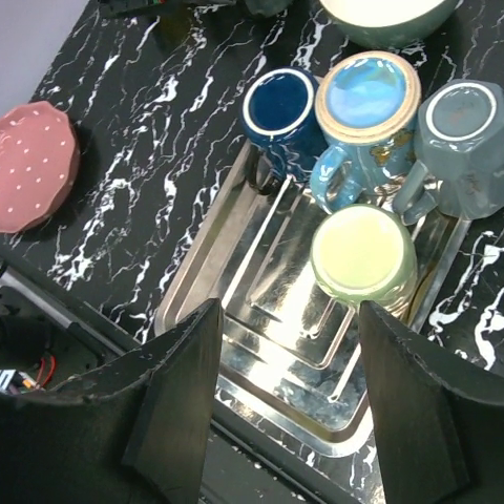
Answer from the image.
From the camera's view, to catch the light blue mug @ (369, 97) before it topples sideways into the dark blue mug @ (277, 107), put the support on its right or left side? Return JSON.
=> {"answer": "left"}
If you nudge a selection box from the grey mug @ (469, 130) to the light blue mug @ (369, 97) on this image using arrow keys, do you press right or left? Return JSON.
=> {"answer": "left"}
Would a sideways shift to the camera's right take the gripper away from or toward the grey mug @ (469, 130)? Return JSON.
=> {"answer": "toward"}
